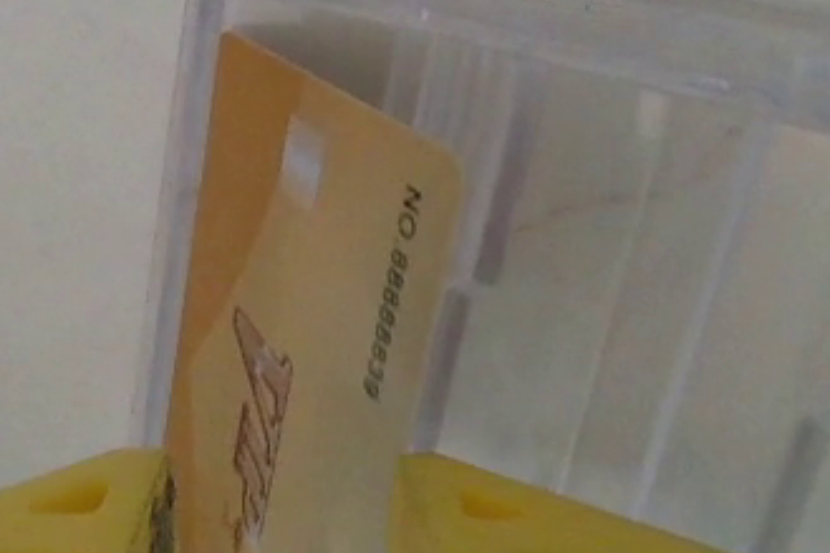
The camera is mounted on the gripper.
Input: To get the tool pointing straight at the case at (677, 218), which way do I go and by how much?
Output: Right: 5.4 centimeters / up: 0.3 centimeters.
Input: Does the TCP fall short of the case at (677, 218) after 11 centimeters along its heading? Return a boolean.
Output: False
